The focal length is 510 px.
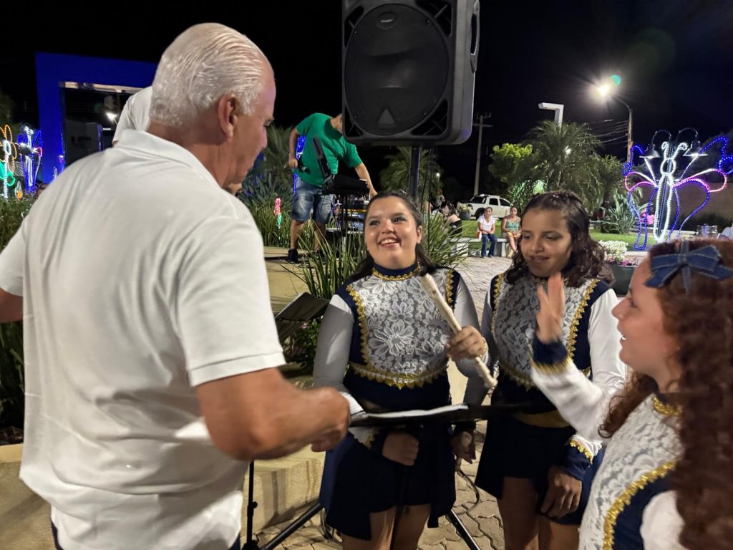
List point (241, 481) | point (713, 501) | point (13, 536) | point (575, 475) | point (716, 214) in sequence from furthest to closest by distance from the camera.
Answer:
point (716, 214)
point (13, 536)
point (575, 475)
point (241, 481)
point (713, 501)

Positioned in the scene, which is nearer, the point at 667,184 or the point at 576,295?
the point at 576,295

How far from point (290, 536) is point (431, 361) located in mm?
1355

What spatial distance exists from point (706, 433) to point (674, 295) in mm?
246

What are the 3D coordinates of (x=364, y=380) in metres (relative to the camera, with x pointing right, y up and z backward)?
(-0.01, -0.35, -1.68)

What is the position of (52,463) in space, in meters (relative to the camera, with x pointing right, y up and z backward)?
(-0.58, -0.35, -0.94)

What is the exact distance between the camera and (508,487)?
171 cm

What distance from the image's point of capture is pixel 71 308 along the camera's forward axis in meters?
0.83

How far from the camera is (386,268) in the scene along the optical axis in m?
1.77

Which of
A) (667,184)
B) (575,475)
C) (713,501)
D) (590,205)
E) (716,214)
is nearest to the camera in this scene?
(713,501)

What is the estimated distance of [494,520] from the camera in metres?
2.58

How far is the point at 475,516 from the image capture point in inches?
102

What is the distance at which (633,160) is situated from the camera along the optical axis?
19.2 m

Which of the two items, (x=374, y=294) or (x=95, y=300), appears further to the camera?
(x=374, y=294)

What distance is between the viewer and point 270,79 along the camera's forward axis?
3.25ft

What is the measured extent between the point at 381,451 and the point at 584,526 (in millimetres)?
664

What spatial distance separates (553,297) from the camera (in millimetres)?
1331

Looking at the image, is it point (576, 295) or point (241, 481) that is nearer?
point (241, 481)

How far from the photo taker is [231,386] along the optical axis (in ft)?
2.49

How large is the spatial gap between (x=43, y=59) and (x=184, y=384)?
1704cm

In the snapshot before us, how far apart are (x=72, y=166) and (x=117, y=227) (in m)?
0.22

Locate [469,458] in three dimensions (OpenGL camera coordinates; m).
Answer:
(0.35, -0.62, -1.71)

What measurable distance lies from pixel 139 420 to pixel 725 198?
36.3 meters
